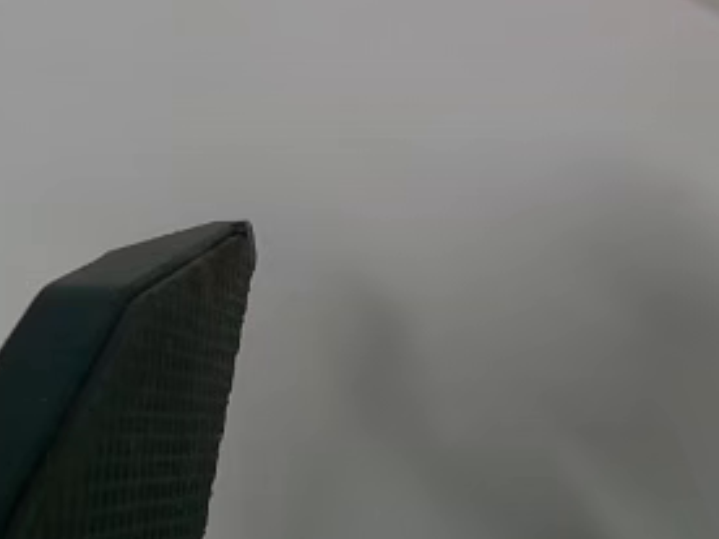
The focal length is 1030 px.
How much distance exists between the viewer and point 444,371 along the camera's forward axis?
0.137 meters

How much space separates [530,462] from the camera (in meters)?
0.129

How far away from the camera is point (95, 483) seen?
0.070 meters

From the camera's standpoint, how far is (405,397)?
136 millimetres

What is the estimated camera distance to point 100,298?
7.8 cm

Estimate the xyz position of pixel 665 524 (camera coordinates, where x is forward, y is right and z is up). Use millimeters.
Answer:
(120, 36, -30)

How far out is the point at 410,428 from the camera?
133 mm

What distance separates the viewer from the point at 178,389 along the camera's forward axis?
0.279ft

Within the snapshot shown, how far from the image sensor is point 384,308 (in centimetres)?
14.5

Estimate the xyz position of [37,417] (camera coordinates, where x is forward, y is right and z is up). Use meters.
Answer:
(0.067, -0.019, -0.009)

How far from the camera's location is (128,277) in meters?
0.082
